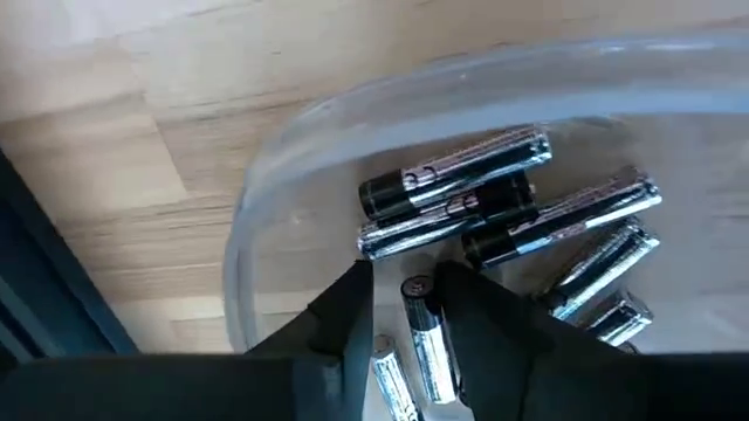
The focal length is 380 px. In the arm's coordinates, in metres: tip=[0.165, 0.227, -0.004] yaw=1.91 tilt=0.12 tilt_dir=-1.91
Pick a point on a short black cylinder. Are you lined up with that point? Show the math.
Short black cylinder: pixel (417, 287)
Where the gripper would land: (412, 279)
Error right in the picture ≈ 0.001 m
Error up in the picture ≈ 0.002 m
Picture right, in the arm's axes = (cos(yaw), sin(yaw)) = (cos(1.91), sin(1.91)) = (-0.333, 0.943)
Picture up, in the arm's axes = (-sin(yaw), cos(yaw)) = (-0.943, -0.333)
Move = error right × picture right + error up × picture up = 0.001 × (-0.333, 0.943) + 0.002 × (-0.943, -0.333) = (-0.002, 0.000) m
Goal = tip + move = (0.165, 0.227) + (-0.002, 0.000) = (0.163, 0.227) m
Length of the move = √((-0.002)² + 0.000²) = 0.002 m
Lined up (within 0.02 m)? 0.002 < 0.02, so yes
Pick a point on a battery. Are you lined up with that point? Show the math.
Battery: pixel (513, 150)
Where the gripper would land: (412, 279)
Error right in the picture ≈ 0.021 m
Error up in the picture ≈ 0.039 m
Picture right, in the arm's axes = (cos(yaw), sin(yaw)) = (cos(1.91), sin(1.91)) = (-0.333, 0.943)
Picture up, in the arm's axes = (-sin(yaw), cos(yaw)) = (-0.943, -0.333)
Move = error right × picture right + error up × picture up = 0.021 × (-0.333, 0.943) + 0.039 × (-0.943, -0.333) = (-0.044, 0.007) m
Goal = tip + move = (0.165, 0.227) + (-0.044, 0.007) = (0.121, 0.234) m
Length of the move = √((-0.044)² + 0.007²) = 0.045 m
Lined up (within 0.02 m)? 0.045 ≥ 0.02, so no
